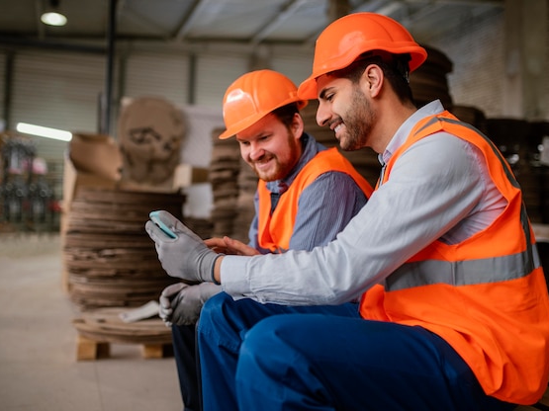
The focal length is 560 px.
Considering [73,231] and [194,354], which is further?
[73,231]

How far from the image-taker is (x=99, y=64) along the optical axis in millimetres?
18029

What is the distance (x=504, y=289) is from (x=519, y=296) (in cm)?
5

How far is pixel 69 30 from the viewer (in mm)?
16788

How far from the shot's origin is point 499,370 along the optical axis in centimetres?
147

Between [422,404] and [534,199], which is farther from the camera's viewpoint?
[534,199]

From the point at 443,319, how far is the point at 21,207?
49.7ft

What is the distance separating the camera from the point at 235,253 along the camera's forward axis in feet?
7.72

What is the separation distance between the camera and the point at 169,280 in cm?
497

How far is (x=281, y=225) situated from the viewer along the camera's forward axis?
2.57 metres

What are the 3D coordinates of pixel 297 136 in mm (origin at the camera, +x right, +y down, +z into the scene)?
(108, -327, 2640)

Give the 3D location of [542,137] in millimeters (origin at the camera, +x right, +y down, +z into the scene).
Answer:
(2368, -599, 4934)

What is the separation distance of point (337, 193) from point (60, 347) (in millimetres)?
2742

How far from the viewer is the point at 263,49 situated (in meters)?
18.5

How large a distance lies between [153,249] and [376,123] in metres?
3.40

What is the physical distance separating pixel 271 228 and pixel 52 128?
16777 mm

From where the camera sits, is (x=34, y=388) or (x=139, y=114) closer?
(x=34, y=388)

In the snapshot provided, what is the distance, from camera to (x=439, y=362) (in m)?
1.47

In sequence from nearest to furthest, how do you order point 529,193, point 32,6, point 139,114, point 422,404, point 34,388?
point 422,404
point 34,388
point 529,193
point 139,114
point 32,6

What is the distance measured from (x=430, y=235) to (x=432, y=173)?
167 millimetres

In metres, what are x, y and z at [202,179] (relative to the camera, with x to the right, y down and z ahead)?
(-1.14, -0.41, 8.74)

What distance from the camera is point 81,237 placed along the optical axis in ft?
15.7

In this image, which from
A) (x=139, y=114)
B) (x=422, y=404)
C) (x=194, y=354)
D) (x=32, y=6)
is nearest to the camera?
(x=422, y=404)
